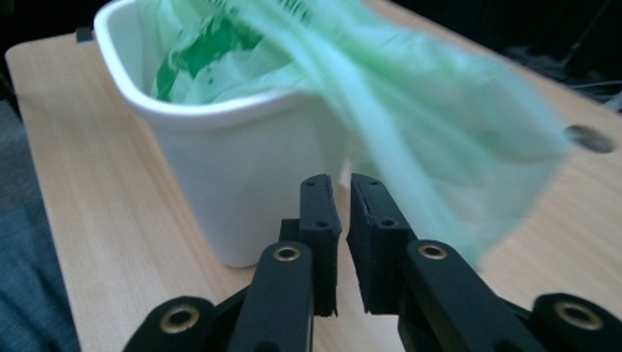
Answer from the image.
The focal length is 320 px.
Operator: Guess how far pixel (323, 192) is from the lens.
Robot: 9.3 cm.
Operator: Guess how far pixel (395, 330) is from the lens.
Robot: 21.8 cm.
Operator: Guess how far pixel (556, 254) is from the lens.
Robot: 26.5 cm.
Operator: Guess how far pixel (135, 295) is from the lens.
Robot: 22.3 cm.
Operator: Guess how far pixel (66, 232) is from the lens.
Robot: 25.1 cm.
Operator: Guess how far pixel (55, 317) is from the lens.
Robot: 27.5 cm.
